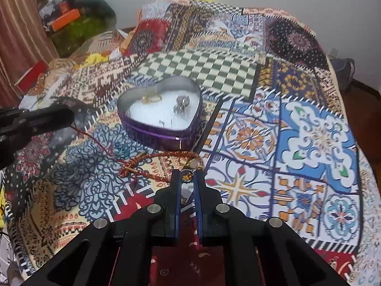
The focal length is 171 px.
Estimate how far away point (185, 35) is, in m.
0.525
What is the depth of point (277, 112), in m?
0.204
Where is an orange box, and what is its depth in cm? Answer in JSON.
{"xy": [65, 19], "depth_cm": 97.7}
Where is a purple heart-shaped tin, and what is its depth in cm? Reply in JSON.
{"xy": [162, 133], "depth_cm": 15.8}
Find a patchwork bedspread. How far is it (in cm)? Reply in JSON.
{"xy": [300, 130], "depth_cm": 18.2}
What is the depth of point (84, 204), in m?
0.128
